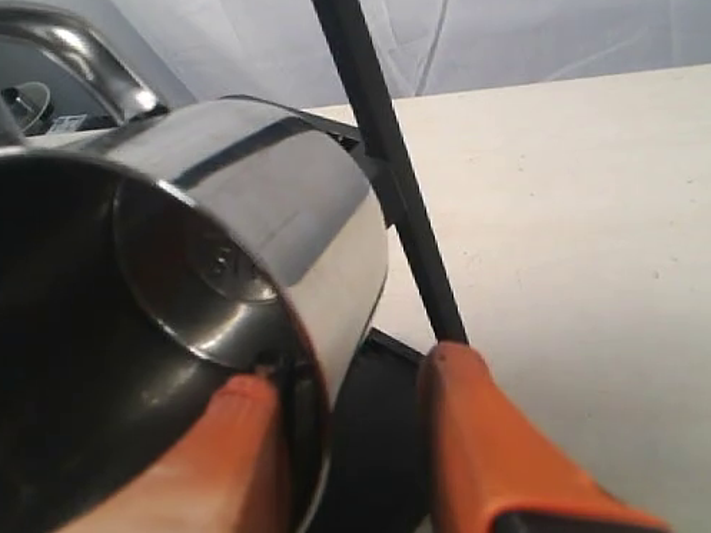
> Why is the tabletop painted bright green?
It's off-white, not green.
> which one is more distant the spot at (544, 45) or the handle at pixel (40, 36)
The spot at (544, 45).
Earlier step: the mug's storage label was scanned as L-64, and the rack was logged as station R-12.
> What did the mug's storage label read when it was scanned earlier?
The mug's storage label read L-64.
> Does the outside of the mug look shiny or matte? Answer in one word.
Shiny
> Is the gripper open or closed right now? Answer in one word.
Open
